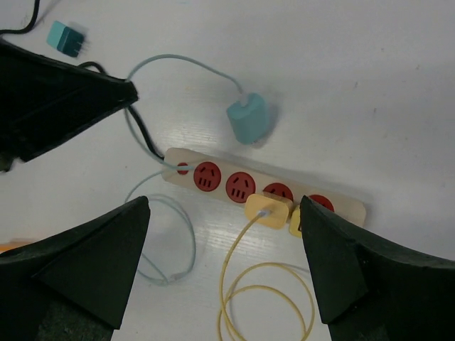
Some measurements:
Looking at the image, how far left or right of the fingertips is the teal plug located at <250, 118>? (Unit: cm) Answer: right 2.4 cm
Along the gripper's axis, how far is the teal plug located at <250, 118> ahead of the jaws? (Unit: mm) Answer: 164 mm
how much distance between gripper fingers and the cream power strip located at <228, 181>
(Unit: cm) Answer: 18.6 cm
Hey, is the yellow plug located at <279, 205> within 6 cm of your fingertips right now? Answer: no
